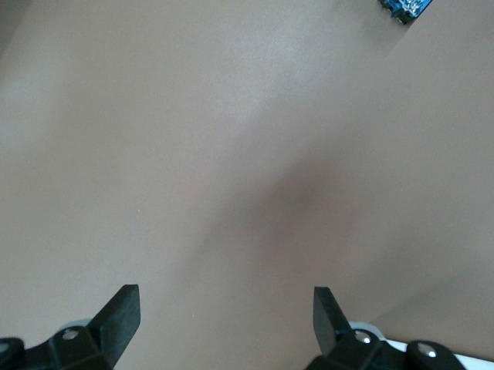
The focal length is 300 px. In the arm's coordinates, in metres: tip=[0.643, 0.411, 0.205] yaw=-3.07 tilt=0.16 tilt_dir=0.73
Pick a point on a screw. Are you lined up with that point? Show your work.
Screw: at (426, 350)
Spot straight below the gripper: (259, 198)
Error right in the image ≈ 0.075 m
Error up in the image ≈ 0.021 m (measured in the arm's xy plane; from this camera angle, the point appears below the landing spot)
Image right, in the arm's axes = (cos(yaw), sin(yaw)) = (cos(-3.07), sin(-3.07)) = (-0.997, -0.072)
Image up, in the arm's axes = (-sin(yaw), cos(yaw)) = (0.072, -0.997)
Move = error right × image right + error up × image up = 0.075 × (-0.997, -0.072) + 0.021 × (0.072, -0.997) = (-0.073, -0.026) m
New position = tip + move = (0.643, 0.411) + (-0.073, -0.026) = (0.570, 0.385) m
Length of the move = √((-0.073)² + (-0.026)²) = 0.077 m
Lined up (within 0.02 m)? 0.077 ≥ 0.02, so no
